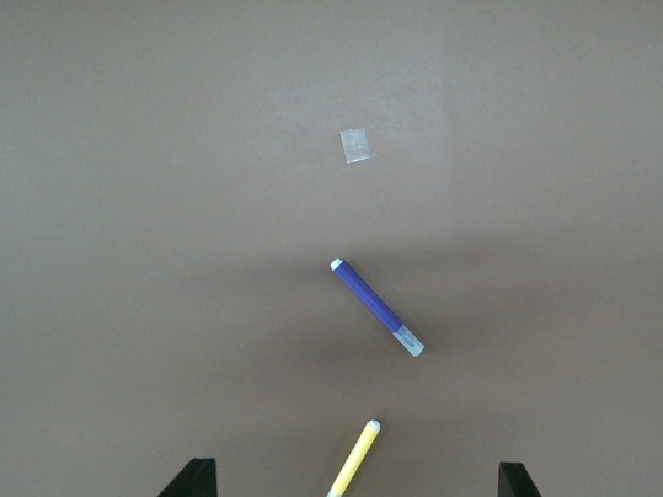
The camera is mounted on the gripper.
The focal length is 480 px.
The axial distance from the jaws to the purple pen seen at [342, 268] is 33 cm.
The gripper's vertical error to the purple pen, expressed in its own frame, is 6 cm up.
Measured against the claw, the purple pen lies left.
